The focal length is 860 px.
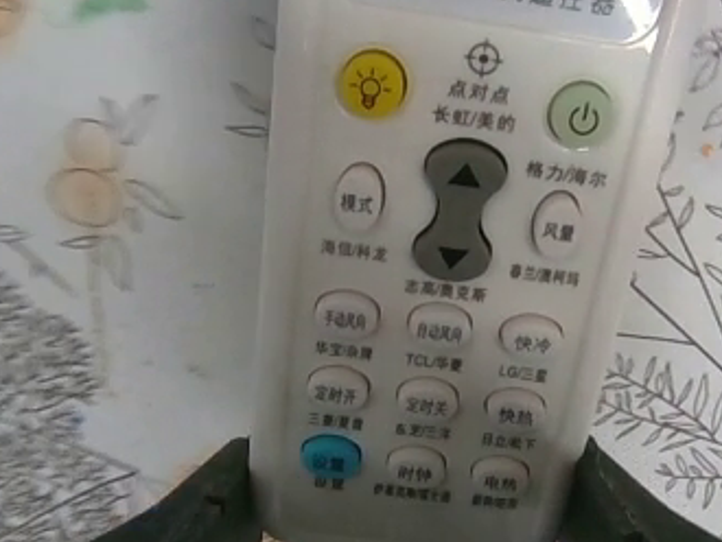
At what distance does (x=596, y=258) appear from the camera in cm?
11.1

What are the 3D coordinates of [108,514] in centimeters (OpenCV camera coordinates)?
(-5.5, 5.3, 18.7)

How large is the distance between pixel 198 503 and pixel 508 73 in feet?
0.216

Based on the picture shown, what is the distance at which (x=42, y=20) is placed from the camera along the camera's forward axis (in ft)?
0.500

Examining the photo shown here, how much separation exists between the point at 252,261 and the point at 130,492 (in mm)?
61

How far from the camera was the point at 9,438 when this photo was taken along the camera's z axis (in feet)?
0.598

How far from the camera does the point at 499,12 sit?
0.100 m

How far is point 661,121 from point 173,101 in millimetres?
86

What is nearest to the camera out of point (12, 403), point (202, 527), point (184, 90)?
point (202, 527)

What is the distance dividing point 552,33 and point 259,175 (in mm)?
70

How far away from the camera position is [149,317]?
0.556 feet

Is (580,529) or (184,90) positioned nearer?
(580,529)

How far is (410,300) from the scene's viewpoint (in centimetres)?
11.4

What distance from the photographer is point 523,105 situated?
104 mm

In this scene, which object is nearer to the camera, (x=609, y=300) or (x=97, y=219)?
(x=609, y=300)

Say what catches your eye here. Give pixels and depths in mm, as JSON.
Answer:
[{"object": "remote control", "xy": [478, 252], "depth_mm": 111}]

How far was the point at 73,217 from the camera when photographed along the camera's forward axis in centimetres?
16.4

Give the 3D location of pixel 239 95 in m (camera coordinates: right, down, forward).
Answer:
(-0.021, -0.030, 0.153)
